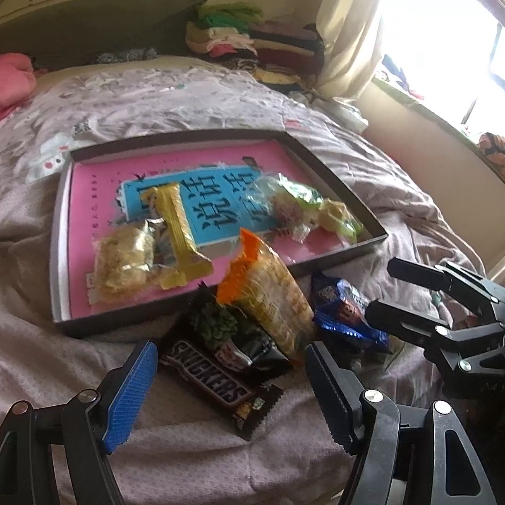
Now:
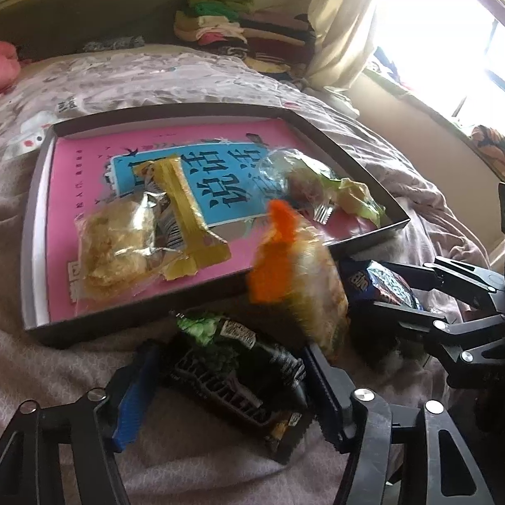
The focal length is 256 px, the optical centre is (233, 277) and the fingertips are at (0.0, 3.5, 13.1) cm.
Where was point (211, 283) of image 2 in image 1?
[196, 293]
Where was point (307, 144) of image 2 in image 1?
[298, 165]
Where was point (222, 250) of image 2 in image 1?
[206, 266]
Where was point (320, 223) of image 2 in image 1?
[297, 242]
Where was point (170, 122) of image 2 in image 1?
[174, 148]
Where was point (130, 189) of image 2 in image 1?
[136, 214]
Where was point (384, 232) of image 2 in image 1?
[360, 248]
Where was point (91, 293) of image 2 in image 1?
[104, 298]
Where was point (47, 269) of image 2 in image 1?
[69, 278]
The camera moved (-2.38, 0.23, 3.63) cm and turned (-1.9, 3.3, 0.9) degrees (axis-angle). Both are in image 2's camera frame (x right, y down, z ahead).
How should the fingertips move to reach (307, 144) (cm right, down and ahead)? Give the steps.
Same point in image 1: (298, 165)
Lens distortion: too large to triangulate
Depth ≈ 27.9 cm
Right of the camera ≈ 9.2 cm
Down from the camera ≈ -16.6 cm
Offset = (right, down, depth) - fingertips = (9.2, -16.6, 27.9) - (0.0, 3.5, 13.1) = (9.2, -20.1, 14.8) cm
Between the fingers? no
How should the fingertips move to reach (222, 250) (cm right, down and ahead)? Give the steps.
Same point in image 1: (206, 266)
Lens distortion: small
Corrected for the turn = (206, 266) rotated by (1.9, -3.3, -0.9) degrees = (191, 258)
Parallax in x = 191 - 222 = -31 px
Pixels from centre = 191 - 233 = -42 px
Depth = (focal length * move right - pixels from centre * move ahead) / parallax = (256 * (-2.38) - (-42) * 3.63) / (-31) = (-609.28 - (-152.46)) / (-31) = -456.82 / (-31) = 14.7 cm
Right of the camera = (x - centre x) * depth / focal length = (222 - 233) * 14.7 / 256 = -0.6 cm
Down from the camera = (y - centre y) * depth / focal length = (250 - 277) * 14.7 / 256 = -1.6 cm
Offset = (right, down, depth) - fingertips = (-0.6, -1.6, 14.7) - (0.0, 3.5, 13.1) = (-0.6, -5.1, 1.6) cm
Between the fingers? no
